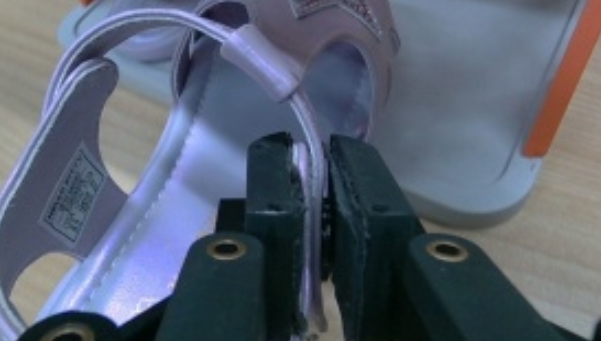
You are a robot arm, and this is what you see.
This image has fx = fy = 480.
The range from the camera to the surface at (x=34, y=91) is 239 millimeters.
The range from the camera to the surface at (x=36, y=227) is 115 millimeters.
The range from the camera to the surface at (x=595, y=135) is 182 millimeters.
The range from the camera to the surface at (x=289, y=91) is 97 millimeters.
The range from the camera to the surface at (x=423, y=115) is 187 millimeters.
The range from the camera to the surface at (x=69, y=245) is 132 millimeters.
